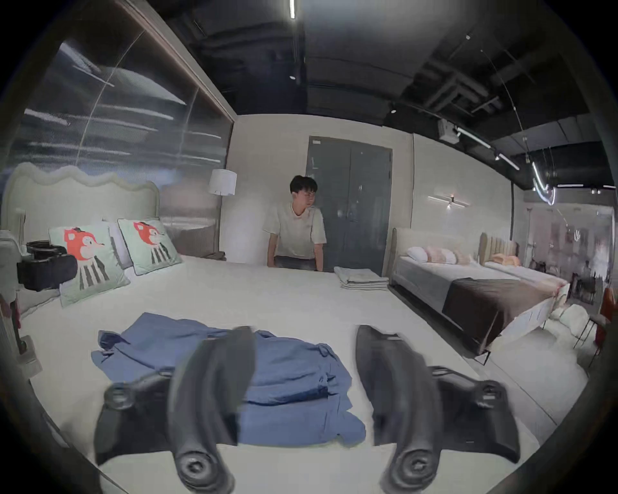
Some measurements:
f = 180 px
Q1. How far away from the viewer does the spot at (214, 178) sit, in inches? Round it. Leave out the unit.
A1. 77

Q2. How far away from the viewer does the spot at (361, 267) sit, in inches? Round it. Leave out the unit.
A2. 116

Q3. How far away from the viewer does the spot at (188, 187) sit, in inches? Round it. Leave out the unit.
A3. 73

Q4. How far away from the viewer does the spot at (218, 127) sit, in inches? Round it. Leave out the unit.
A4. 86

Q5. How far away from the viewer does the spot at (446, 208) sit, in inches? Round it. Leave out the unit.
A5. 109

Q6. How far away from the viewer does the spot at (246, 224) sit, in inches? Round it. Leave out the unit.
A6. 109

